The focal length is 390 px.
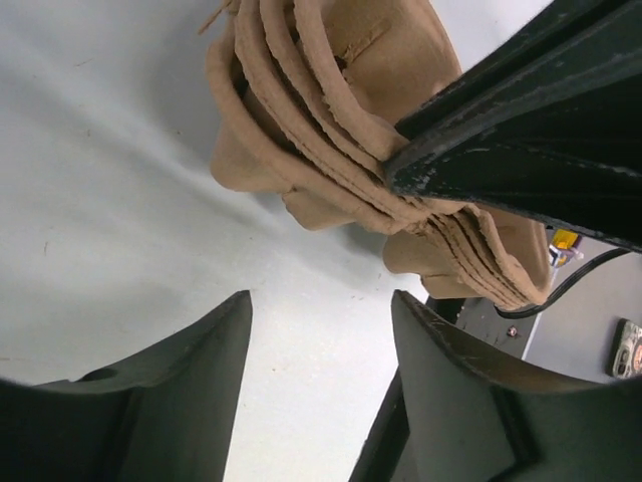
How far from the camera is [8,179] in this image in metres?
0.14

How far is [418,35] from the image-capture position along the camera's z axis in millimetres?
167

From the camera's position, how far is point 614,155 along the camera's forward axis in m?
0.09

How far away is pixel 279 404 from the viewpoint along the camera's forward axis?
0.23 metres

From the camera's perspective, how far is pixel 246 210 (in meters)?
0.20

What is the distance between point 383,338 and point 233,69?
7.98 inches

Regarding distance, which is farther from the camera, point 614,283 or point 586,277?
point 614,283

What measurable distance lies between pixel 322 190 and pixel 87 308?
0.370ft

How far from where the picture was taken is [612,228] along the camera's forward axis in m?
0.11

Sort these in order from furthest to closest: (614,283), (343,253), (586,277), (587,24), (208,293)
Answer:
1. (614,283)
2. (586,277)
3. (343,253)
4. (208,293)
5. (587,24)

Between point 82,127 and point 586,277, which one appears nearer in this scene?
point 82,127

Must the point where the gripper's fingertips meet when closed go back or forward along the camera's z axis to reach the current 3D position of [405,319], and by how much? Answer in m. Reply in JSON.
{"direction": "back", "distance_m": 0.037}

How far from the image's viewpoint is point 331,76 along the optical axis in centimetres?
10.3

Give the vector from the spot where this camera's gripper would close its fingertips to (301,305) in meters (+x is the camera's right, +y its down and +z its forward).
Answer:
(-0.012, 0.019, 0.076)

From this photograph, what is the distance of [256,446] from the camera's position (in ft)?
0.72

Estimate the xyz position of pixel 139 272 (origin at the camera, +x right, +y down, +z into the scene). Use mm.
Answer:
(-83, 14, 172)

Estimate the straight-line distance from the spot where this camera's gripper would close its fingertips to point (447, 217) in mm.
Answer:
63

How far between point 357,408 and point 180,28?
24.4 cm

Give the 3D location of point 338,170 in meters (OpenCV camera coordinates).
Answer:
(0.004, -0.022, 0.121)

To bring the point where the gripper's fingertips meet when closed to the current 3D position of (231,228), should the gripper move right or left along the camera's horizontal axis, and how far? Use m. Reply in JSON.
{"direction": "left", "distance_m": 0.045}

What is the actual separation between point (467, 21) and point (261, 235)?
0.22 meters

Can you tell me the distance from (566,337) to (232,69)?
459 millimetres

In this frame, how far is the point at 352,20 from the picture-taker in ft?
0.53

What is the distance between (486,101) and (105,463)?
10.5 centimetres

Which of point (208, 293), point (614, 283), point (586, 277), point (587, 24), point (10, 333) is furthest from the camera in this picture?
point (614, 283)

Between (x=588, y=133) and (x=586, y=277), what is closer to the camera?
(x=588, y=133)

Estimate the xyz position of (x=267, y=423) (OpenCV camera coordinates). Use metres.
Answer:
(-0.034, 0.105, 0.223)
